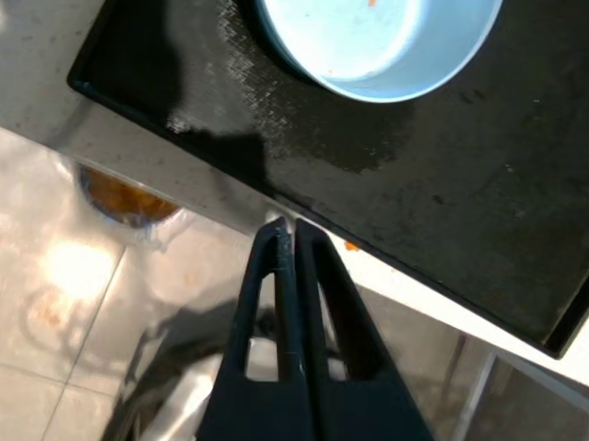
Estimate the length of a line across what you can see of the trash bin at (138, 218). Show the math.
True size ~ 17.3 cm
Opposite edges: (81, 192), (176, 235)
Size in pixels = sqrt((176 - 81)**2 + (235 - 192)**2) = 104 px
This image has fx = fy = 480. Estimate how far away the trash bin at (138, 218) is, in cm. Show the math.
Depth = focal length * true size / size in pixels = 480 * 17.3 / 104 = 79.8 cm
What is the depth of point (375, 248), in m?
0.287
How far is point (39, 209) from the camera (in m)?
1.019
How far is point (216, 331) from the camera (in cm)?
119.6
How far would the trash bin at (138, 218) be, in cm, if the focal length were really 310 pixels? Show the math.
Depth = focal length * true size / size in pixels = 310 * 17.3 / 104 = 51.6 cm
